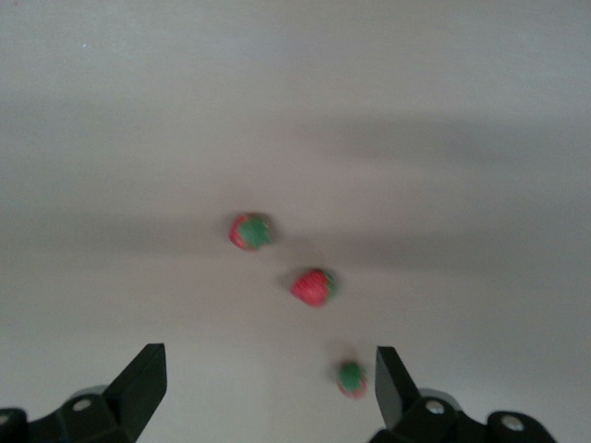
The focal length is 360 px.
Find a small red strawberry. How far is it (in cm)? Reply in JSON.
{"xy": [315, 288], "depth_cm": 30.5}
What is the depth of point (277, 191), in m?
0.299
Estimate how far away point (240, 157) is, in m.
0.288
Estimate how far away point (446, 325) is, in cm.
34.6
